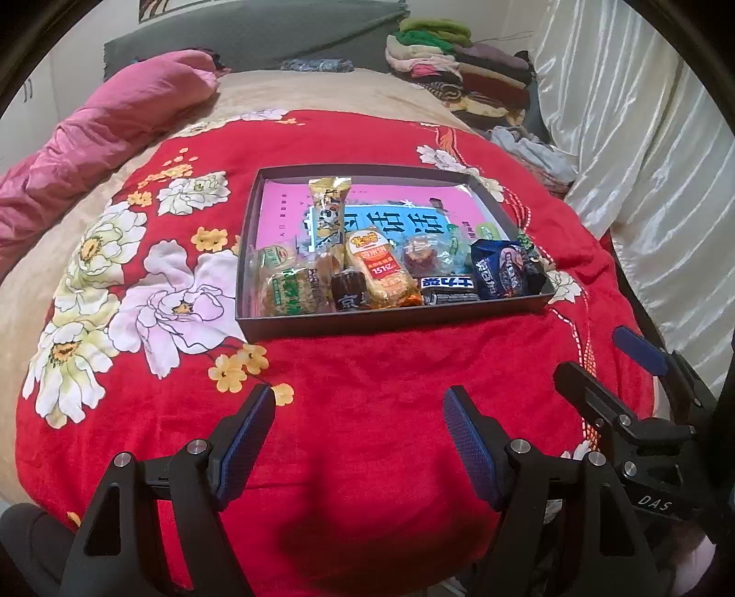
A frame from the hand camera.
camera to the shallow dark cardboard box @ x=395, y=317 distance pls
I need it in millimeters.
~212 millimeters

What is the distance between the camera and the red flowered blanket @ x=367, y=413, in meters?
~0.191 meters

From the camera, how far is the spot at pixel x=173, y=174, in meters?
~0.321 meters

